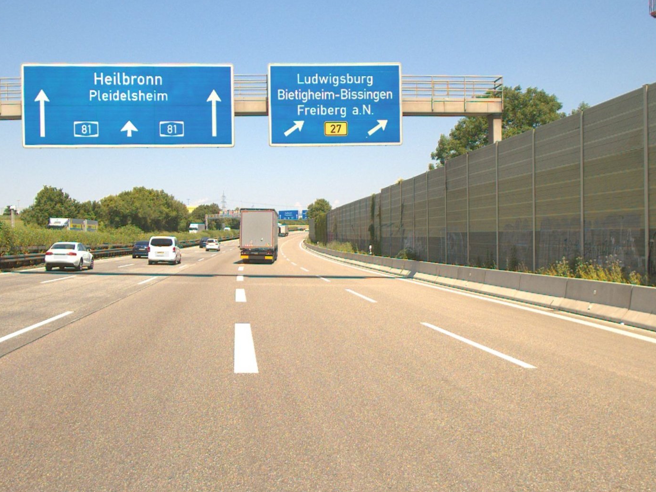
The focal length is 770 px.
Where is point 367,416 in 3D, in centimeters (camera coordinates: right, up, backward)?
(36, -148, -701)

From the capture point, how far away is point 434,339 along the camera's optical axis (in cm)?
1305

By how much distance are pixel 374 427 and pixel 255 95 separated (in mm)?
30019

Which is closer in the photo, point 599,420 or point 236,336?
point 599,420

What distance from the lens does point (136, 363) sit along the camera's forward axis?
32.1ft

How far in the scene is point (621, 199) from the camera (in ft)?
71.8

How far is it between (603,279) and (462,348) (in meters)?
9.48

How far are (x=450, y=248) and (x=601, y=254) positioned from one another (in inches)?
652

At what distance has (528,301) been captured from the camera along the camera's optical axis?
23168 millimetres

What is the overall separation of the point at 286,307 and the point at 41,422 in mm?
12383

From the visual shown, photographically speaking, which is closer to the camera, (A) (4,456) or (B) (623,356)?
(A) (4,456)

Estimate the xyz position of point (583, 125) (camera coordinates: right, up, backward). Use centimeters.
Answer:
(793, 357, -2426)

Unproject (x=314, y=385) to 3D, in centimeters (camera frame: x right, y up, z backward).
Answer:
(-15, -148, -852)

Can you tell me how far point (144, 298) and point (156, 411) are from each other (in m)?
14.8

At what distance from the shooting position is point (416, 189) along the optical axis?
47420 mm

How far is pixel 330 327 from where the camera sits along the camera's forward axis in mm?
14695

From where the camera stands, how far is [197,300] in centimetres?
2065

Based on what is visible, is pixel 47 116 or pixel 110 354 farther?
pixel 47 116

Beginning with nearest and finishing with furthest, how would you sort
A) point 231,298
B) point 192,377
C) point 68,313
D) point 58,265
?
point 192,377, point 68,313, point 231,298, point 58,265

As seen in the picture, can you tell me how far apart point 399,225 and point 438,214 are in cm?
1057

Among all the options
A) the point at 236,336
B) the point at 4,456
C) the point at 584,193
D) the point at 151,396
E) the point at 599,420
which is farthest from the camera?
the point at 584,193

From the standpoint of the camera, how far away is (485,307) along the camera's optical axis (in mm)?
20158

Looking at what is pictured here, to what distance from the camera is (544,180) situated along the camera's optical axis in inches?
1082
